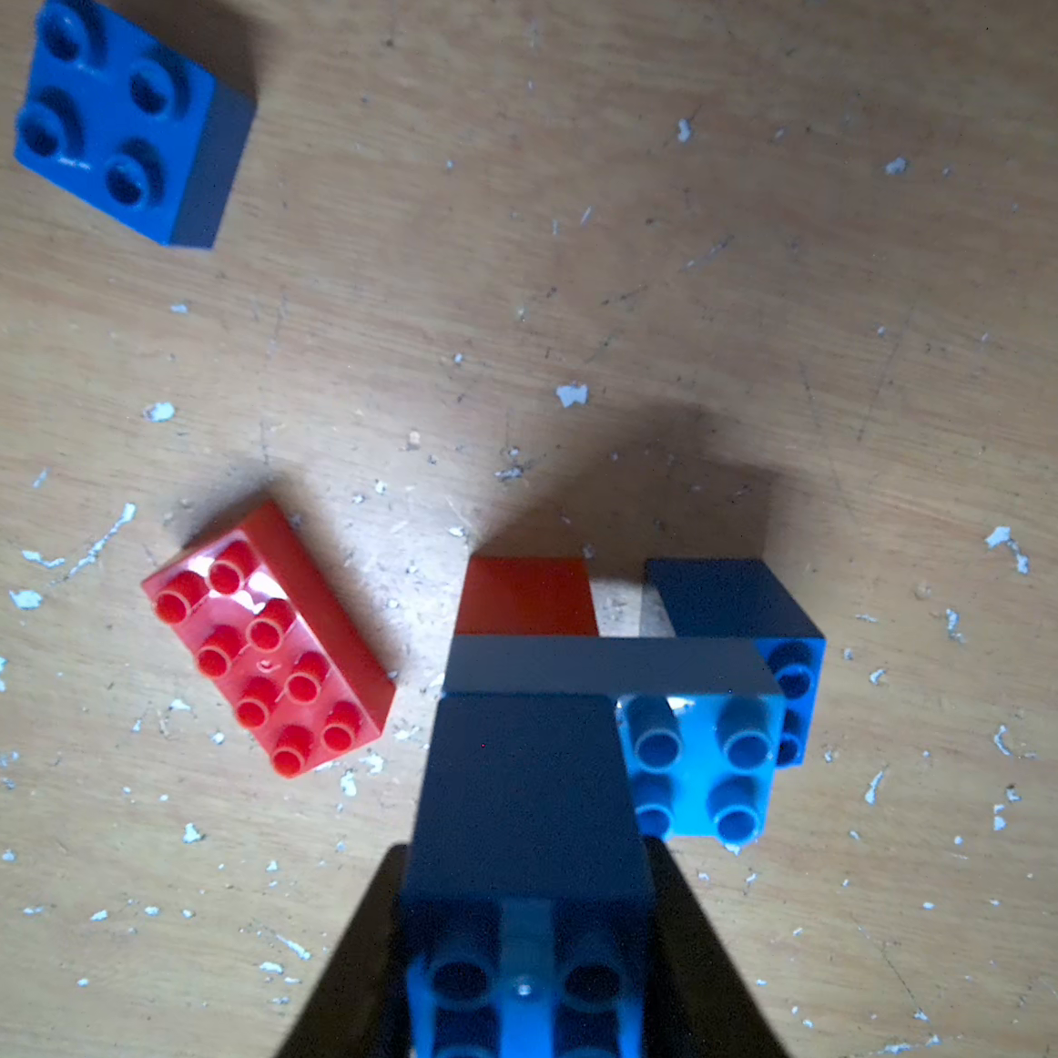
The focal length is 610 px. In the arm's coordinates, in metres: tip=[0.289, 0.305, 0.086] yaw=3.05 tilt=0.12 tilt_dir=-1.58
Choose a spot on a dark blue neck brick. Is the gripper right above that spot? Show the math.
Dark blue neck brick: pixel (523, 807)
Where the gripper would land: (507, 877)
Error right in the image ≈ 0.002 m
Error up in the image ≈ 0.019 m
Image right, in the arm's axes = (cos(yaw), sin(yaw)) = (cos(3.05), sin(3.05)) = (-0.996, 0.091)
Image up, in the arm's axes = (-sin(yaw), cos(yaw)) = (-0.091, -0.996)
Move = error right * image right + error up * image up = 0.002 * (-0.996, 0.091) + 0.019 * (-0.091, -0.996) = (-0.004, -0.019) m
New position = tip + move = (0.289, 0.305) + (-0.004, -0.019) = (0.285, 0.286) m
Length of the move = sqrt((-0.004)^2 + (-0.019)^2) = 0.019 m
Lined up (within 0.02 m)? 0.019 < 0.02, so yes
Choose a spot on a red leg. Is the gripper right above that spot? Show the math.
Red leg: pixel (528, 597)
Where the gripper would land: (507, 877)
Error right in the image ≈ 0.005 m
Error up in the image ≈ 0.016 m
Image right, in the arm's axes = (cos(yaw), sin(yaw)) = (cos(3.05), sin(3.05)) = (-0.996, 0.091)
Image up, in the arm's axes = (-sin(yaw), cos(yaw)) = (-0.091, -0.996)
Move = error right * image right + error up * image up = 0.005 * (-0.996, 0.091) + 0.016 * (-0.091, -0.996) = (-0.006, -0.015) m
New position = tip + move = (0.289, 0.305) + (-0.006, -0.015) = (0.283, 0.290) m
Length of the move = sqrt((-0.006)^2 + (-0.015)^2) = 0.016 m
Lined up (within 0.02 m)? 0.016 < 0.02, so yes
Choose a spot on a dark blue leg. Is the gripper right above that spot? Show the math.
Dark blue leg: pixel (724, 602)
Where the gripper would land: (507, 877)
Error right in the image ≈ 0.051 m
Error up in the image ≈ 0.016 m
Image right, in the arm's axes = (cos(yaw), sin(yaw)) = (cos(3.05), sin(3.05)) = (-0.996, 0.091)
Image up, in the arm's axes = (-sin(yaw), cos(yaw)) = (-0.091, -0.996)
Move = error right * image right + error up * image up = 0.051 * (-0.996, 0.091) + 0.016 * (-0.091, -0.996) = (-0.052, -0.011) m
New position = tip + move = (0.289, 0.305) + (-0.052, -0.011) = (0.237, 0.294) m
Length of the move = sqrt((-0.052)^2 + (-0.011)^2) = 0.053 m
Lined up (within 0.02 m)? 0.053 >= 0.02, so no
